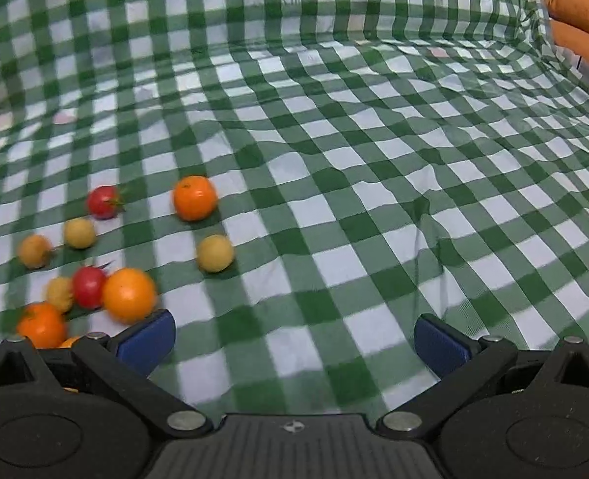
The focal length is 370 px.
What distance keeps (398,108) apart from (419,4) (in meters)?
0.323

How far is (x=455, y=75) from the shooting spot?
19.31 inches

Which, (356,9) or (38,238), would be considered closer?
(38,238)

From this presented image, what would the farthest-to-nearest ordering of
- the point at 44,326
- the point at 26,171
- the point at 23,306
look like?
the point at 26,171 → the point at 23,306 → the point at 44,326

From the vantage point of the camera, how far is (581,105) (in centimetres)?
48.3

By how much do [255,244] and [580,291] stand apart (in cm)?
28.2

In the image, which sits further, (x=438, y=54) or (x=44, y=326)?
(x=438, y=54)

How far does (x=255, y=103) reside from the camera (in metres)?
0.425

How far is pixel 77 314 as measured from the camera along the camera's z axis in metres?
0.238

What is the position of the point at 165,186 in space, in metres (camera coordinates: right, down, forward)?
(-0.123, -0.050, 0.333)

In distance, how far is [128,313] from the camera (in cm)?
22.4

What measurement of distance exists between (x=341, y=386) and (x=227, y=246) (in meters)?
0.127

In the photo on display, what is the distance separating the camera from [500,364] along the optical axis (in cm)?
7.3

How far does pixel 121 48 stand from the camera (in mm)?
457

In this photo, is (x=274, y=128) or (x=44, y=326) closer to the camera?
(x=44, y=326)

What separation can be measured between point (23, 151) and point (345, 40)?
1.758ft

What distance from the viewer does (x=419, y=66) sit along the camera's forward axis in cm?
49.3

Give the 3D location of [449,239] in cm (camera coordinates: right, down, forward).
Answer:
(12.9, 0.1, 28.9)

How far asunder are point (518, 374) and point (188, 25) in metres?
0.583

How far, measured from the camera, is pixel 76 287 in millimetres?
237

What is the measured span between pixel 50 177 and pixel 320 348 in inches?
13.35

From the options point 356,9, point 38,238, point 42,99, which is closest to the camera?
point 38,238

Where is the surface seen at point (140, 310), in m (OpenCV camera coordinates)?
(-0.102, 0.047, 0.227)
